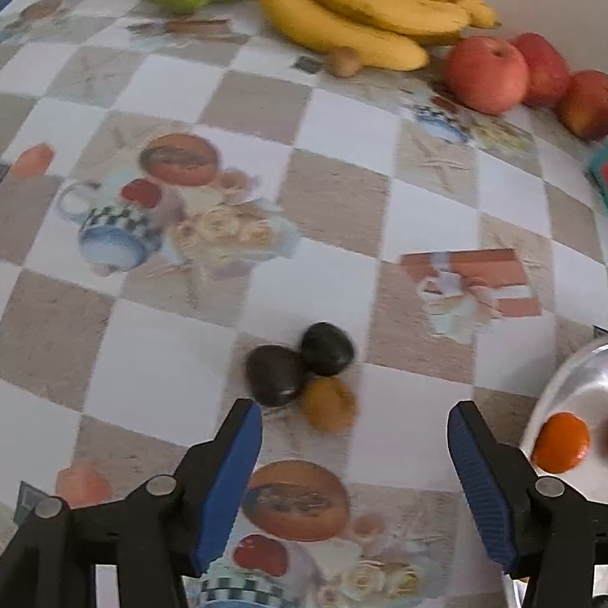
<question>Does the dark fruit at 327,352 span less than 1 centimetre in width? (Y/N)</question>
<answer>N.</answer>
<question>On screen, must the small brown fruit at 342,60 move down or up to reach the dark fruit at 327,352?</question>
<answer>down</answer>
